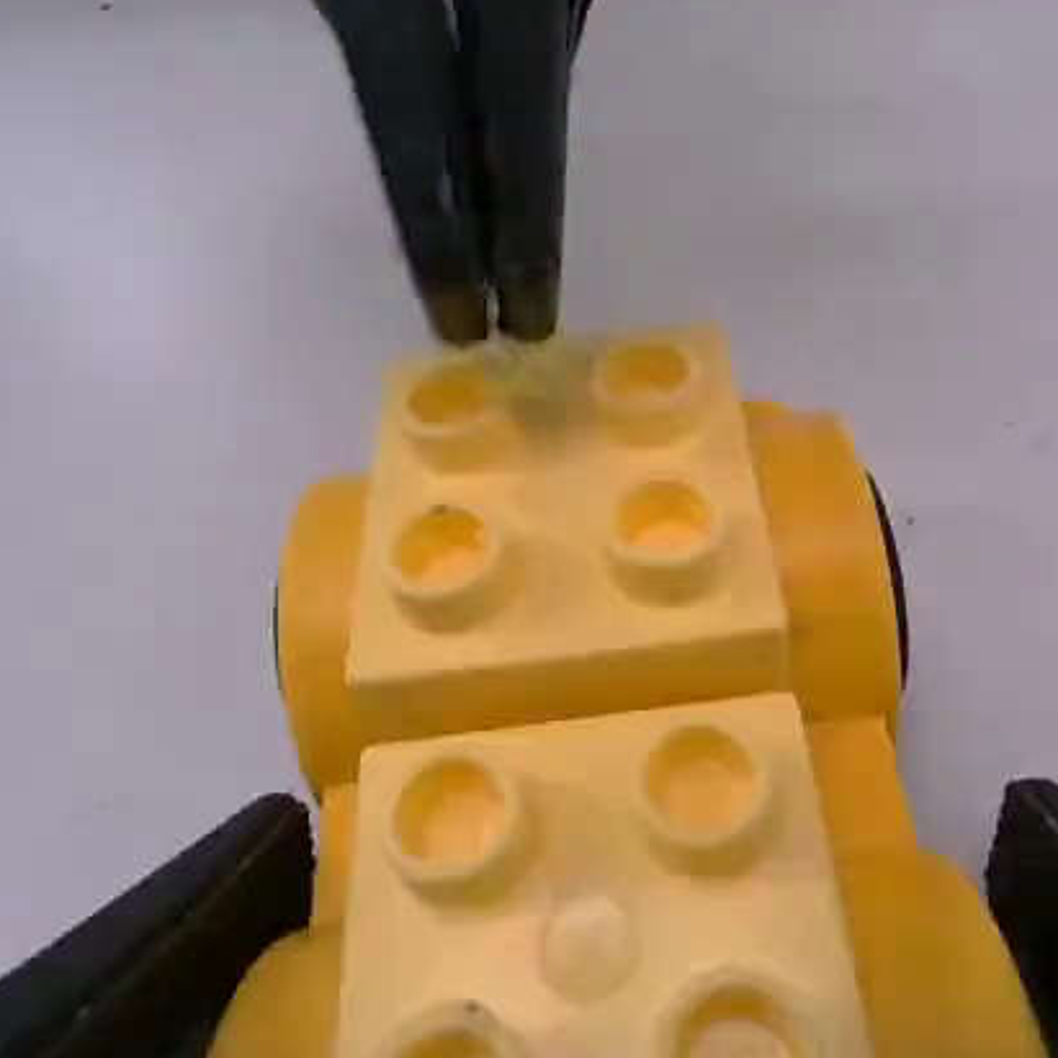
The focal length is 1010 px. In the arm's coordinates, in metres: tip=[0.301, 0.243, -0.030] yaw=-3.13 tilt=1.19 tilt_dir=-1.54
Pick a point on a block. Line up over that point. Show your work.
Block: pixel (593, 899)
Going straight down, the gripper lands at: (659, 845)
Offset right in the picture ~ -0.002 m
Offset up in the picture ~ -0.015 m
Picture right, in the arm's axes = (cos(yaw), sin(yaw)) = (cos(-3.13), sin(-3.13)) = (-1.000, -0.012)
Picture up, in the arm's axes = (-sin(yaw), cos(yaw)) = (0.012, -1.000)
Move = offset right * picture right + offset up * picture up = -0.002 * (-1.000, -0.012) + (-0.015) * (0.012, -1.000) = (0.002, 0.015) m
New position = tip + move = (0.301, 0.243) + (0.002, 0.015) = (0.303, 0.258) m
Length of the move = sqrt(0.002**2 + 0.015**2) = 0.015 m
Lined up already (within 0.02 m)? 0.015 < 0.02, so yes
